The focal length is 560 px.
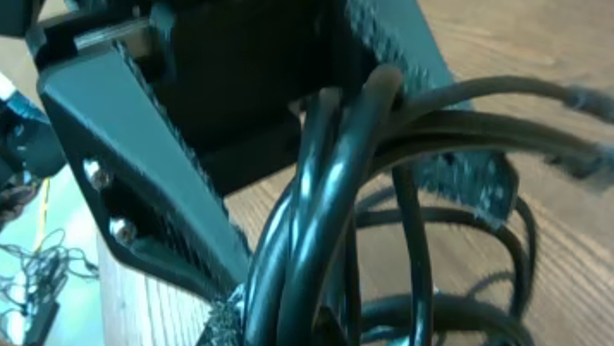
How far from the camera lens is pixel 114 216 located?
0.153m

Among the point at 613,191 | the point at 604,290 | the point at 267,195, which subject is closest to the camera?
the point at 604,290

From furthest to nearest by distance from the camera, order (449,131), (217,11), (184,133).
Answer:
(184,133), (217,11), (449,131)

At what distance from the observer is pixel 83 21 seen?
0.148 m

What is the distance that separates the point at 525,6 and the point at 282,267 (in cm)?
58.5

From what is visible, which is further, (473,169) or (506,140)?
(473,169)

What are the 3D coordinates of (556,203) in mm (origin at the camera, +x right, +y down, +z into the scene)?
(186, 22, 422)

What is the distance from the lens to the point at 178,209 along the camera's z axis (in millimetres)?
115

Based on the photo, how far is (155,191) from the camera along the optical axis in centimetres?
11.9

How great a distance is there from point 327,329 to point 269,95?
10.6cm

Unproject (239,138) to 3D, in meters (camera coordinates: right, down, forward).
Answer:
(-0.021, -0.011, 0.178)

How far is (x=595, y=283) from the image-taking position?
0.372 meters

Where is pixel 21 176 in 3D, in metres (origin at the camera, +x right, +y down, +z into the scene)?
(-1.805, 0.020, 3.483)

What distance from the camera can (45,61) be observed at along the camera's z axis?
140 millimetres

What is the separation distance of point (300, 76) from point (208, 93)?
31 millimetres

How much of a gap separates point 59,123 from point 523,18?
0.546 metres

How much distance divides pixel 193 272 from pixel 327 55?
8.1 cm

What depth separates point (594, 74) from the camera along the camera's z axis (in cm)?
47.5

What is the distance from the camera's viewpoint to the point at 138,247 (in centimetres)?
15.3

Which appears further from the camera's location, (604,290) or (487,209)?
(604,290)

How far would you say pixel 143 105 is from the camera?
12.6cm

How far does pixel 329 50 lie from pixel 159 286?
0.535 meters

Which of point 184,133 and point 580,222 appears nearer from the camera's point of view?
point 184,133
